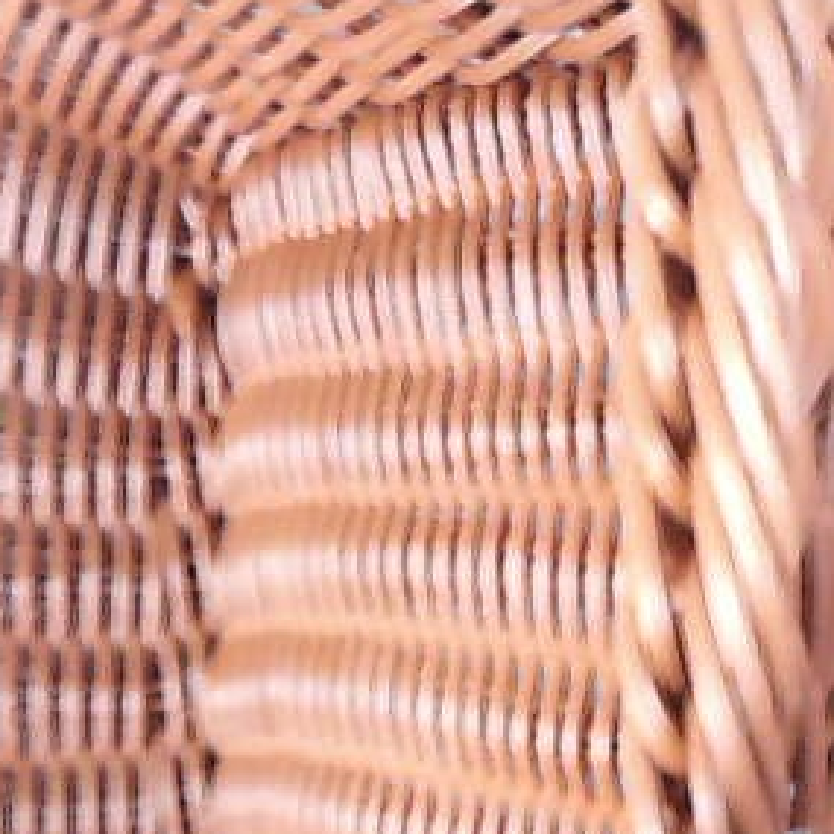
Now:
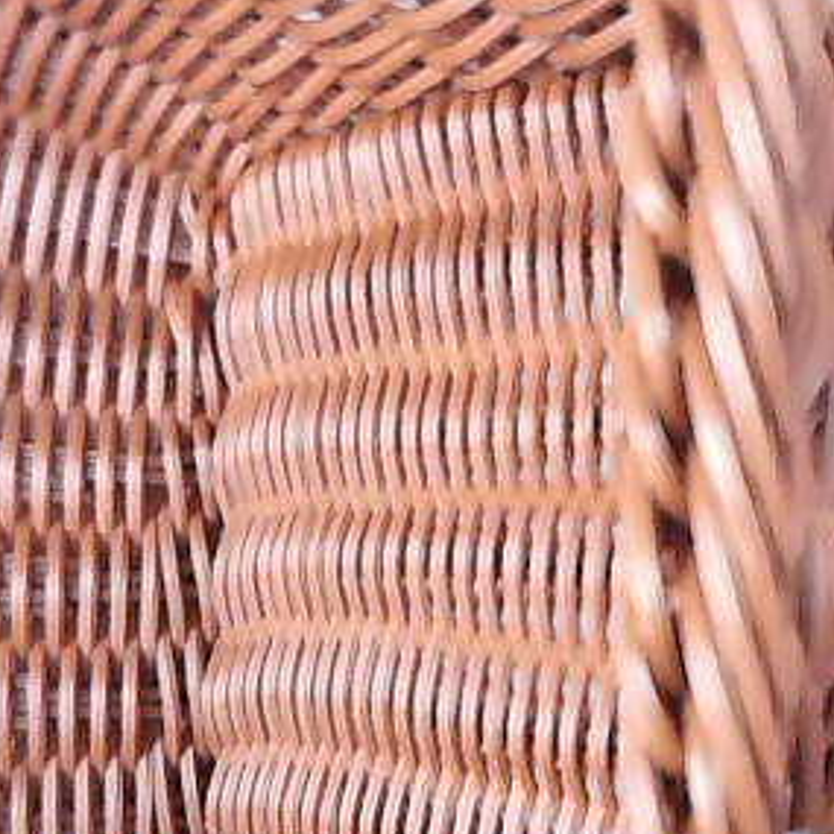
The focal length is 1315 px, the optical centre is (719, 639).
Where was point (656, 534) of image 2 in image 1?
moved
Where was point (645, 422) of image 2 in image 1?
moved
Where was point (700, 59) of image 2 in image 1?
moved
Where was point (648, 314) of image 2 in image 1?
moved
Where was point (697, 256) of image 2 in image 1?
moved
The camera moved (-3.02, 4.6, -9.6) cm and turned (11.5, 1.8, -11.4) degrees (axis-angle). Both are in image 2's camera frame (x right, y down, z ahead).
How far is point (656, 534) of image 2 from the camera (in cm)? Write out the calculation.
In image 1: it moved, so can't triangulate
Depth ≈ 11.4 cm
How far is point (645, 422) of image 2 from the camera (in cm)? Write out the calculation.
In image 1: it moved, so can't triangulate
Depth ≈ 11.4 cm
